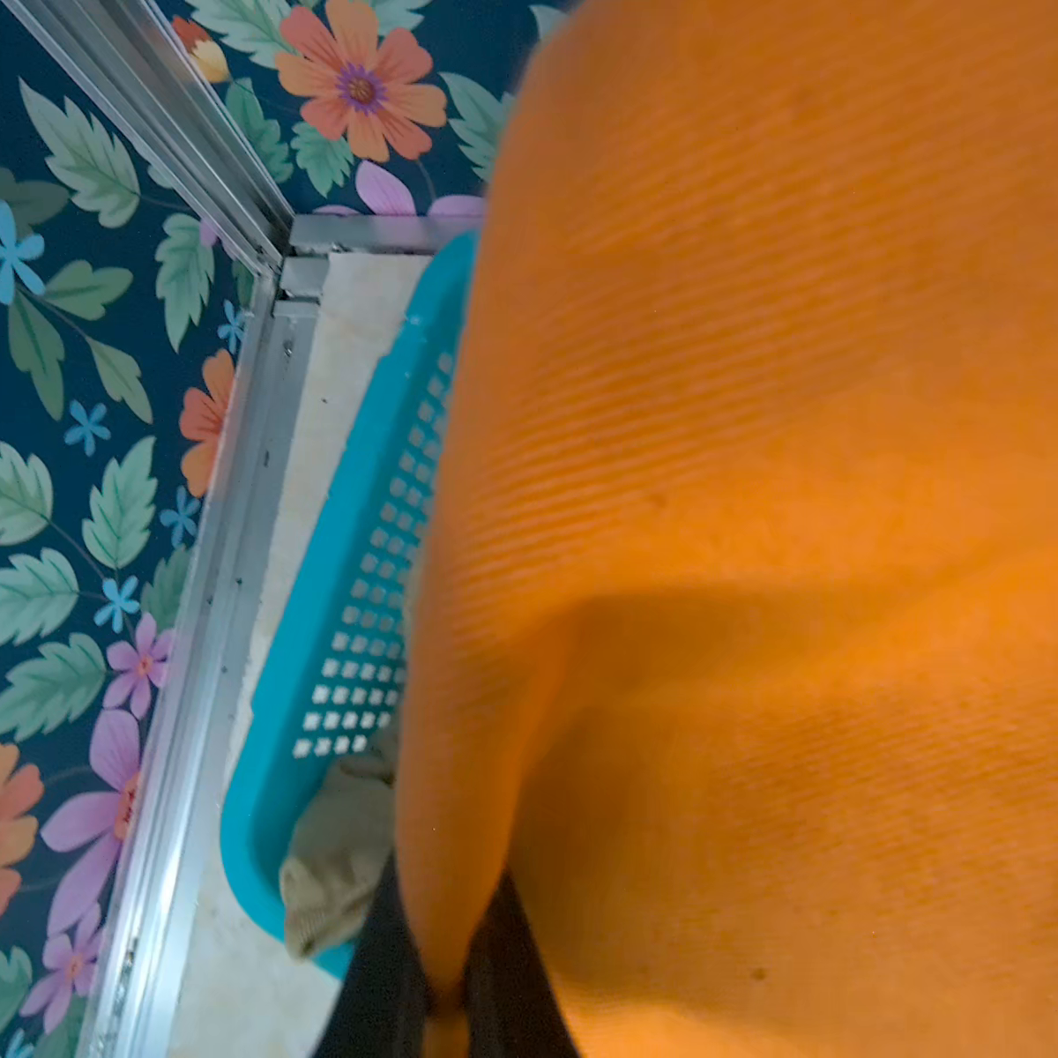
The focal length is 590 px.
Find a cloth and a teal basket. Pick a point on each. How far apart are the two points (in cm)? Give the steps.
Cloth: at (343, 831), depth ≈ 20.7 cm
Teal basket: at (331, 685), depth ≈ 23.8 cm
Offset in the image plane ≈ 4.2 cm
Depth offset = 23.8 - 20.7 = 3.1 cm
Straight-line distance = sqrt(offset in the image plane^2 + depth offset^2) = sqrt(4.2^2 + 3.1^2) = 5.2 cm
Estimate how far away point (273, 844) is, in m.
0.223
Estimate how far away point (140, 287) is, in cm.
34.3
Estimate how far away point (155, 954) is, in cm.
37.0
